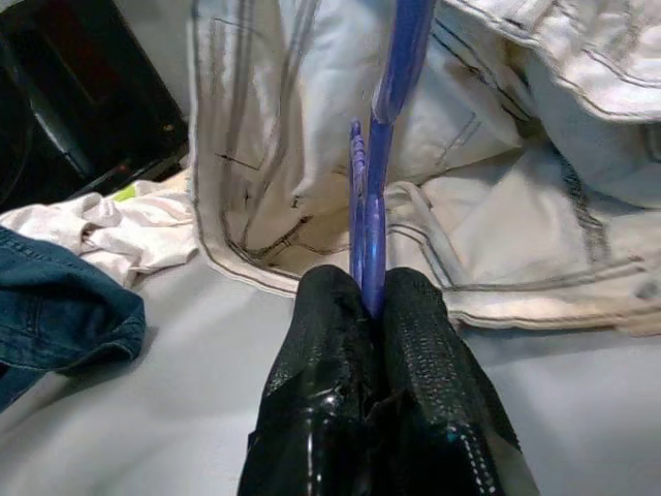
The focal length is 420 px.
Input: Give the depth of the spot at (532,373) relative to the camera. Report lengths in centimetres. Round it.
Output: 19 centimetres.
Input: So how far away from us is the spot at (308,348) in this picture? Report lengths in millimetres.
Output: 65 millimetres.
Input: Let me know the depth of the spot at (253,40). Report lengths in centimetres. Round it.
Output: 24 centimetres.
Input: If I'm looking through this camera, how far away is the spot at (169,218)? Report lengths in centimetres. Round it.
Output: 60 centimetres.
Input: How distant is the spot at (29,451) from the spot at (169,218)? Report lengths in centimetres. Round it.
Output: 35 centimetres.
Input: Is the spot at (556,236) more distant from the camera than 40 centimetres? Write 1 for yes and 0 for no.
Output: 0
